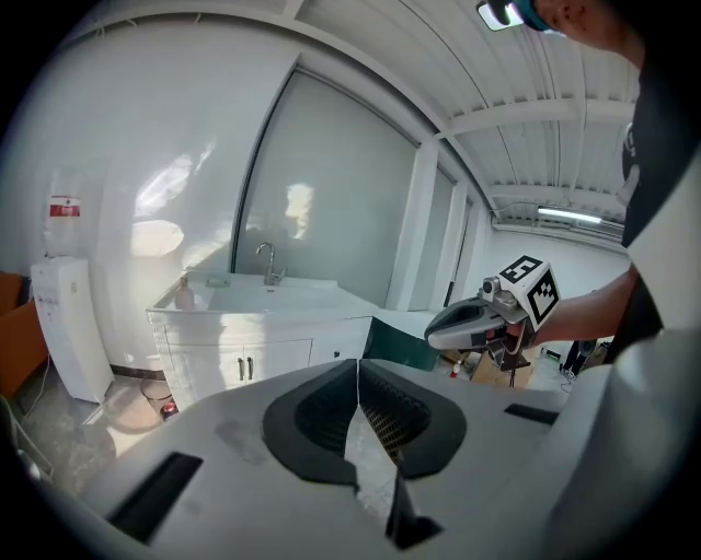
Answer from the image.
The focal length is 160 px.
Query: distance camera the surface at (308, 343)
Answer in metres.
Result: 0.719
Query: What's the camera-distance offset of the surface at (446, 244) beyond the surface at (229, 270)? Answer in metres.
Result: 1.453
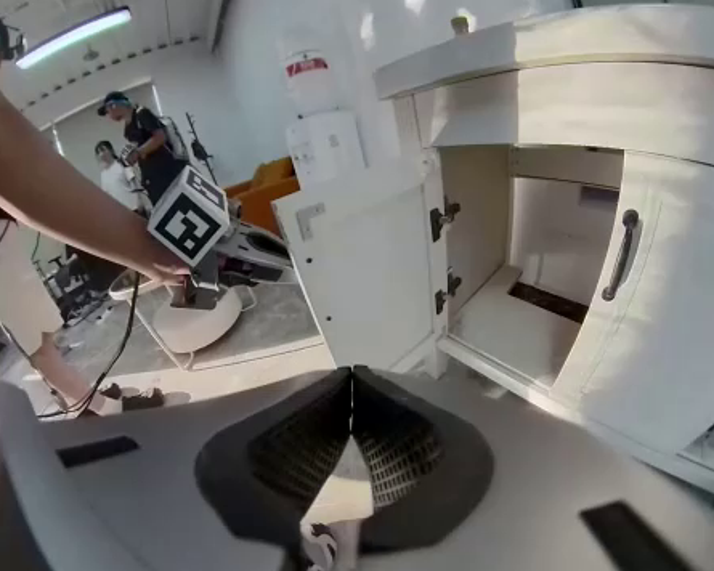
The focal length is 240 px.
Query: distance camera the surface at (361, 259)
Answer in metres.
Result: 0.356
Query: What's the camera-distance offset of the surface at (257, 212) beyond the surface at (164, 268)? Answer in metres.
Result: 1.329
